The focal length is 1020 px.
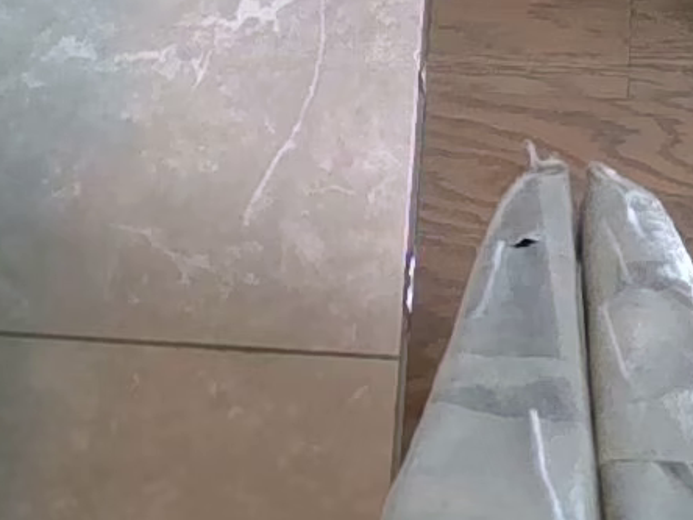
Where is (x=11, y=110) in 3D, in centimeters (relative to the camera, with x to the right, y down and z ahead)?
(-20.8, -9.6, 67.5)

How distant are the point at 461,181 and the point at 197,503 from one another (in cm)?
25.5

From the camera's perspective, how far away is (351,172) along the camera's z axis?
64.4 cm

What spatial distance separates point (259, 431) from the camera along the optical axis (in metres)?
0.630

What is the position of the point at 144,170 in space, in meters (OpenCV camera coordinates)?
(-0.123, -0.056, 0.659)

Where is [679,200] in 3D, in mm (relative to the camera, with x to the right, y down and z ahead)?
(212, -37, 612)

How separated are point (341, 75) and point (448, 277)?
147mm

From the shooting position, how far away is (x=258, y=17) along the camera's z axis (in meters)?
0.663

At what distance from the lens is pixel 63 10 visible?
26.72 inches

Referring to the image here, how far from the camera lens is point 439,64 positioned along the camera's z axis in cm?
64.6

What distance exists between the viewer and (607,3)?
634mm

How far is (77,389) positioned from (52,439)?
34mm

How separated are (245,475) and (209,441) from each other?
0.030 m

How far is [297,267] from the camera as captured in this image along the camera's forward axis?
64.0 cm

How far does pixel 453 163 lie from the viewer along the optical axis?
638 millimetres

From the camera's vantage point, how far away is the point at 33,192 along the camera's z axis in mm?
666
